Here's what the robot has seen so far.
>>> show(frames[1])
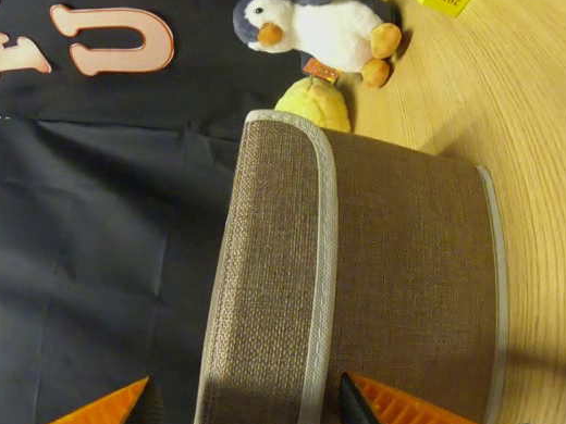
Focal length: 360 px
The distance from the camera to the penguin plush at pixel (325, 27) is 385 millimeters.
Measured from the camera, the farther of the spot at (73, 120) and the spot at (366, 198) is the spot at (73, 120).
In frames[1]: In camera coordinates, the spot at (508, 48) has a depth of 202 millimeters.
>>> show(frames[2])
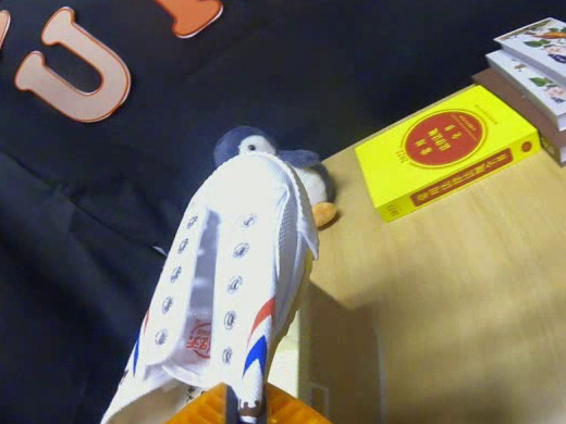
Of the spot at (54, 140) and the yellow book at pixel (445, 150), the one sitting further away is the spot at (54, 140).
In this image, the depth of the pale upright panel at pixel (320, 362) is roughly 252 millimeters.
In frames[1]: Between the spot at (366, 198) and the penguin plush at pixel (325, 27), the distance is 320 millimeters.
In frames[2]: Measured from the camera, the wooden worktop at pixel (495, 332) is 300 millimeters away.
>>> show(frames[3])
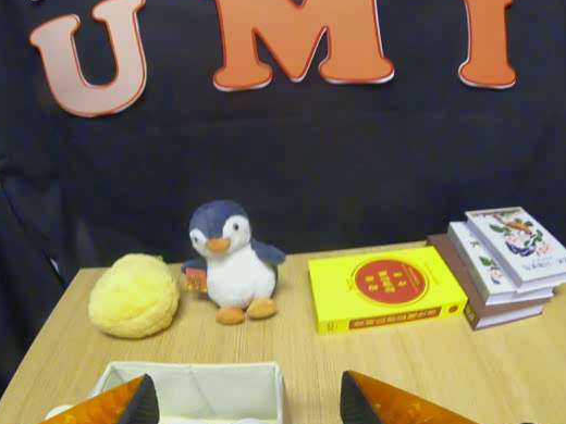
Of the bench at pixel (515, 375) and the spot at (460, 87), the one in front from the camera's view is the bench at pixel (515, 375).
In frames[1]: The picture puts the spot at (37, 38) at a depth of 689 millimeters.
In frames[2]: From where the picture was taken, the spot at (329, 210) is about 563 millimeters away.
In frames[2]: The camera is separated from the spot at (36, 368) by 705 millimeters.
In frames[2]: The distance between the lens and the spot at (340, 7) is 567 millimeters.
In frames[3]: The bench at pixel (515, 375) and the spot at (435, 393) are 143 millimeters apart.
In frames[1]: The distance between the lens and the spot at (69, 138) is 1125 millimeters.
